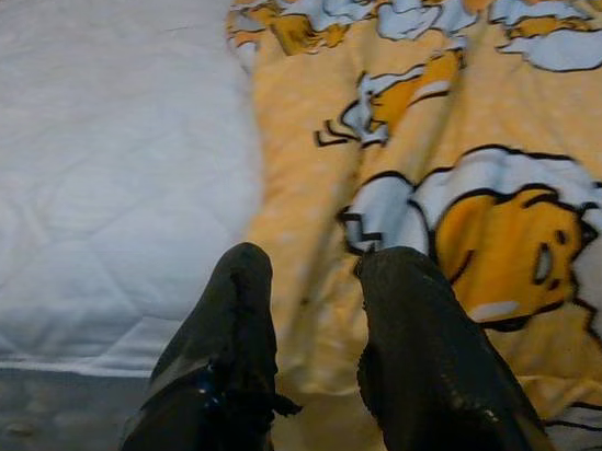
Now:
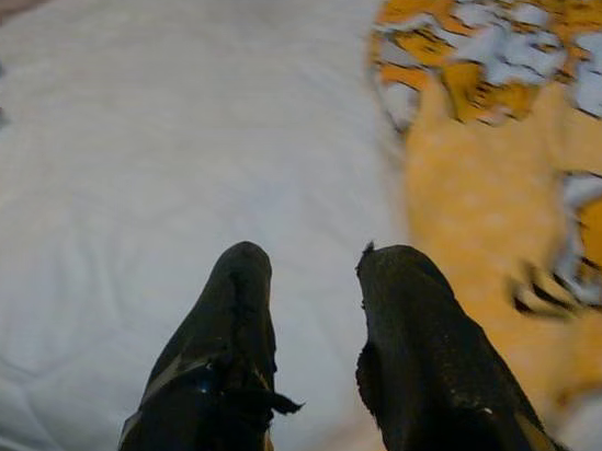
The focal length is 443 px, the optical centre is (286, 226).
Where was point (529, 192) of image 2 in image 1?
[332, 84]
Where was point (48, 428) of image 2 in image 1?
[6, 335]
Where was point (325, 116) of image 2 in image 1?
[195, 78]
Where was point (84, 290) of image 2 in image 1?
[15, 227]
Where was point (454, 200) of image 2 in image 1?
[284, 102]
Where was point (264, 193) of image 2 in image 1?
[151, 135]
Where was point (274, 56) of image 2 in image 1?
[150, 45]
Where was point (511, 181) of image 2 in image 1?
[322, 81]
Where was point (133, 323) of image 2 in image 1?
[59, 237]
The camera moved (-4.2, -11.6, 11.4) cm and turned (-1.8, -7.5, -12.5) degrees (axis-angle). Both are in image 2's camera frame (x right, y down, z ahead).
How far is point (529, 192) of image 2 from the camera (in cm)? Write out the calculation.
Same point in image 1: (332, 84)
Lens distortion: small
Corrected for the turn = (332, 84) rotated by (1.8, 7.5, 12.5) degrees = (425, 85)
Disparity in y = 85 - 192 = -107 px
Pixels from centre = 85 - 226 = -141 px
Depth = (focal length · move down - pixels from centre · move ahead) / disparity = (443 · (-11.6) - (-141) · 11.4) / (-107) = (-5138.8 - (-1607.4)) / (-107) = -3531.4 / (-107) = 33.0 cm
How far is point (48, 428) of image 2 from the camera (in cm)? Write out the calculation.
Same point in image 1: (6, 335)
Lens distortion: small
Corrected for the turn = (6, 335) rotated by (1.8, 7.5, 12.5) degrees = (68, 261)
Disparity in y = 261 - 428 = -167 px
Pixels from centre = 261 - 226 = 35 px
Depth = (focal length · move down - pixels from centre · move ahead) / disparity = (443 · (-11.6) - 35 · 11.4) / (-167) = (-5138.8 - 399) / (-167) = -5537.8 / (-167) = 33.2 cm
